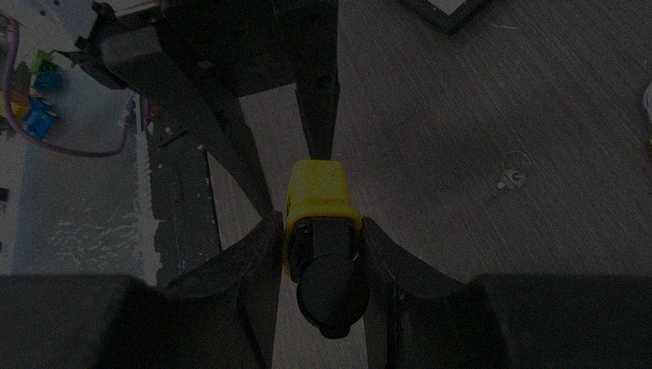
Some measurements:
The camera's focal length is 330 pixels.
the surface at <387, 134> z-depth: 34.3 centimetres.
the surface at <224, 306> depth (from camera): 6.0 centimetres.
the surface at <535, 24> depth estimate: 30.7 centimetres.
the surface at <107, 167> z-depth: 54.2 centimetres.
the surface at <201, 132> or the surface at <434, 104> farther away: The surface at <434, 104>.
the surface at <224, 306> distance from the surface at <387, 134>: 30.3 centimetres.
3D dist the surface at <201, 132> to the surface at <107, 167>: 49.3 centimetres.
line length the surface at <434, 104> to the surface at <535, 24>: 11.5 centimetres.
